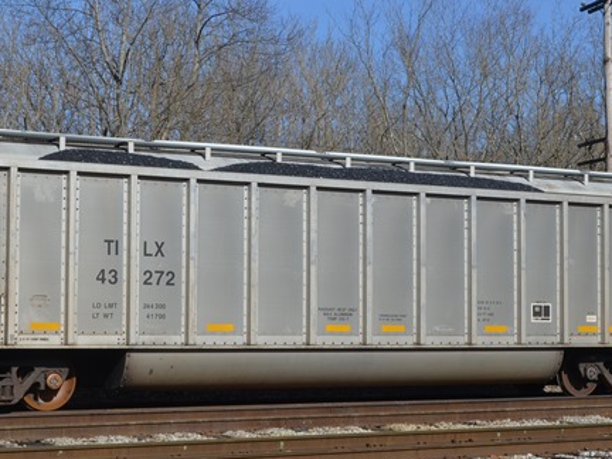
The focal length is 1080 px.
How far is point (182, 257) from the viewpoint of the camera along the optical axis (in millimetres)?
14417

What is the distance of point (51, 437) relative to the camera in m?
12.0

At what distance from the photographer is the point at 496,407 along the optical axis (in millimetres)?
15459

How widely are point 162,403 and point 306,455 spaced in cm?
626

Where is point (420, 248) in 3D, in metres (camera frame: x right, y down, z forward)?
(1.68, 0.28, 15.93)

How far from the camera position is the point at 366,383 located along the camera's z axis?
15.8m

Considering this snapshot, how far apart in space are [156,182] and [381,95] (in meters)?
25.6

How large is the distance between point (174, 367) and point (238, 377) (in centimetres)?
96

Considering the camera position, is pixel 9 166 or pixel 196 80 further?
pixel 196 80

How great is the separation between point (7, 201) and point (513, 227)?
25.2ft

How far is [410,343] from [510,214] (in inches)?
105

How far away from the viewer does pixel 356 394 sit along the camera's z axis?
59.7 feet

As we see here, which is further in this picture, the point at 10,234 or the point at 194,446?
the point at 10,234

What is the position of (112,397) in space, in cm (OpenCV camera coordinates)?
(-300, 261, 1670)

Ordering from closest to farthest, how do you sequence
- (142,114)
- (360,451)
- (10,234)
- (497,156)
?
(360,451)
(10,234)
(142,114)
(497,156)

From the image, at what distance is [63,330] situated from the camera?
44.6 feet

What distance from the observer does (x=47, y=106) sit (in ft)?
101

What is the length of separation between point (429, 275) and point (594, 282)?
3.02 m

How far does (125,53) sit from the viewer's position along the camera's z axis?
27.2 meters

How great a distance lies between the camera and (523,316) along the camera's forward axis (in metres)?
16.6

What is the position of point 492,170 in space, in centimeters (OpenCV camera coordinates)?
(309, -97, 1790)

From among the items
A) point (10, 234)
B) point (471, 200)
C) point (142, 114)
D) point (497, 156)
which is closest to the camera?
point (10, 234)

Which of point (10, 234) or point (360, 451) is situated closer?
point (360, 451)
